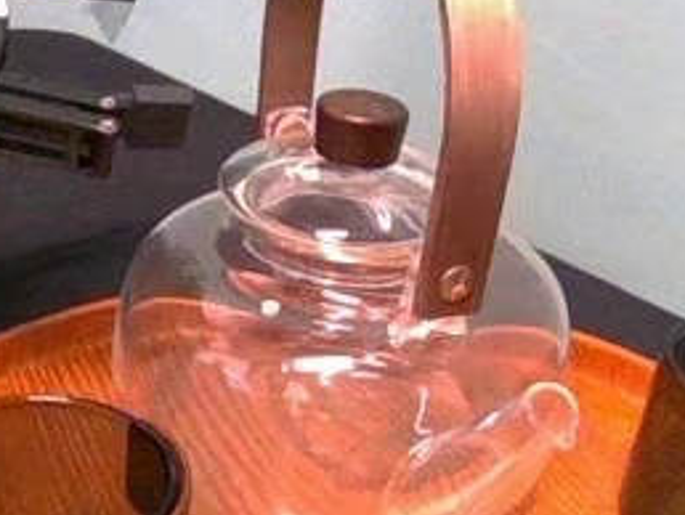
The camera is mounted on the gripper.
Prompt: From the camera's point of view, is pixel (168, 343) more than 62 centimeters away? (yes/no)
Response: No

Prompt: Taking pixel (261, 171) as the reference, how far behind it is pixel (659, 288) in depth?
Response: 19.1 centimeters

Prompt: Say whether pixel (227, 314) sits closer to the lens than pixel (604, 428) does. (yes/no)
Response: Yes

Prompt: How far is pixel (556, 370) from where the picture was taken?
Response: 31.4 centimeters

Prompt: camera to pixel (495, 290) distance pls
Response: 30.1 centimeters

Prompt: How far from pixel (495, 290) is pixel (659, 288)?
Response: 23.0 centimeters

